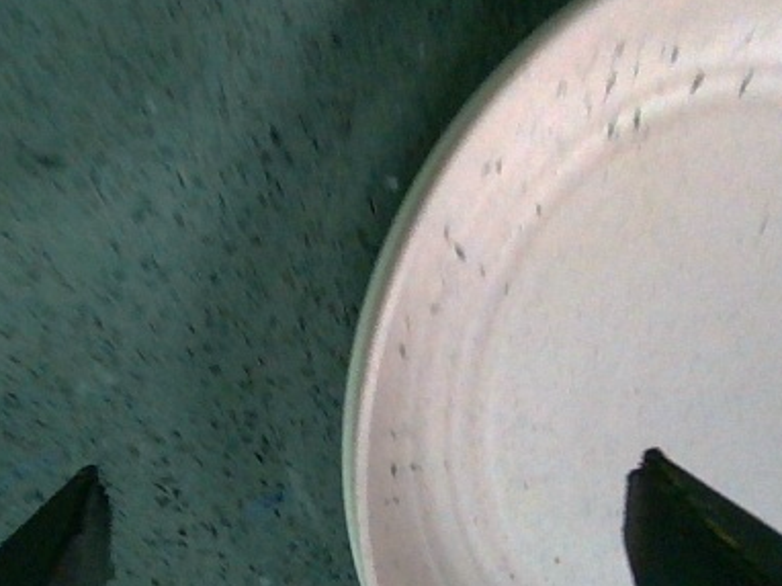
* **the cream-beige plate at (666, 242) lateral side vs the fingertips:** right
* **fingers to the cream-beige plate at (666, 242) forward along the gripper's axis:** 4.4 in
